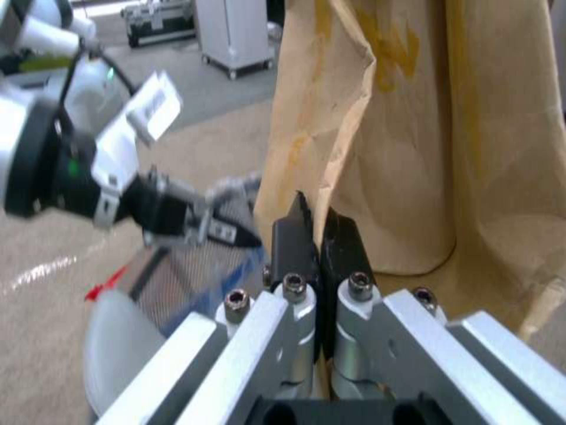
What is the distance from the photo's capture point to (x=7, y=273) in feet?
2.225

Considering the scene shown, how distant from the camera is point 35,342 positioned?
54.2cm

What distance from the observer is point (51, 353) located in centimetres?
52.4

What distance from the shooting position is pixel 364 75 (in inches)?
4.79

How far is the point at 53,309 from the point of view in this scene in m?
0.600

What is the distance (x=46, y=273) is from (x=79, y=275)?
0.240 feet

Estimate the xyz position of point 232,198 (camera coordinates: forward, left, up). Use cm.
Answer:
(29.2, 5.3, 0.8)

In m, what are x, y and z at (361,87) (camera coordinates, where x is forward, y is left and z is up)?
(0.122, -0.033, 0.038)

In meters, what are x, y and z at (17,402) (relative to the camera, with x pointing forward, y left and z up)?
(0.464, 0.433, -0.239)

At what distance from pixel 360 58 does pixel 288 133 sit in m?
0.046

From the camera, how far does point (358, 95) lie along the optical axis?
0.401 feet

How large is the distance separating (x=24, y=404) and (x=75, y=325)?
0.411ft

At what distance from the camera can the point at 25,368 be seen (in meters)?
0.504

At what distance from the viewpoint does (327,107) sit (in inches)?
5.34

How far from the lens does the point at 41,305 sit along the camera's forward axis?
23.81 inches
